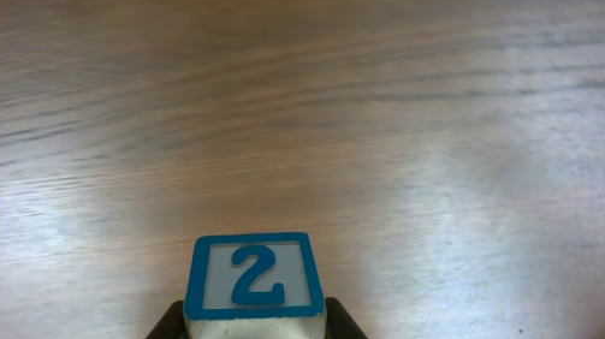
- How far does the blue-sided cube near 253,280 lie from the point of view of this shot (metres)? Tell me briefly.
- The distance from the camera to the blue-sided cube near 253,280 is 0.088 metres.
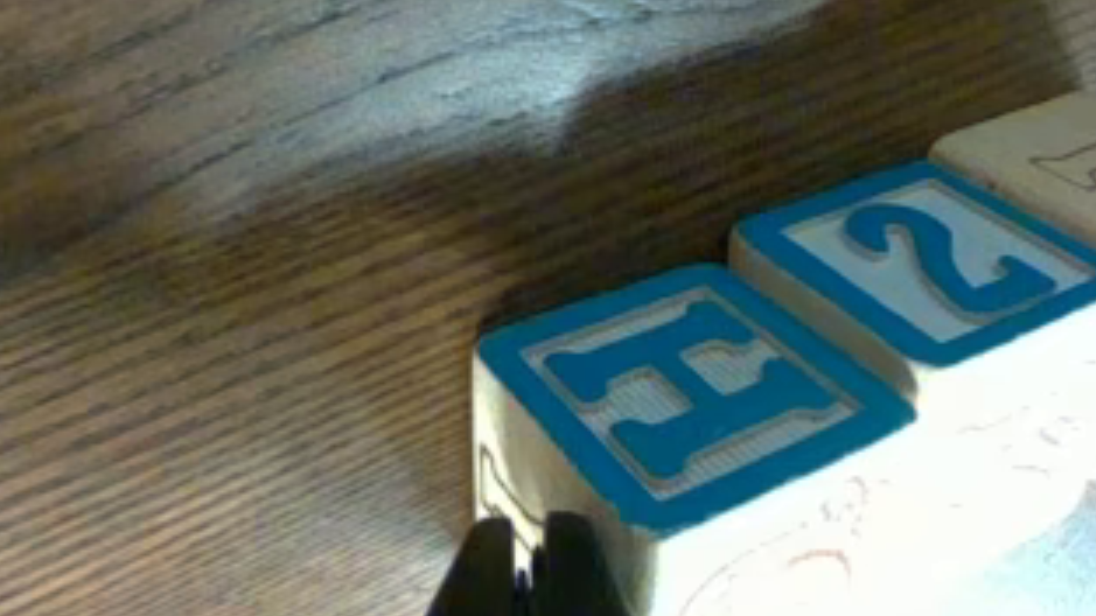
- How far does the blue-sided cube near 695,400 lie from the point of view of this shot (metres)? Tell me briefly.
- The distance from the camera to the blue-sided cube near 695,400 is 0.099 metres.
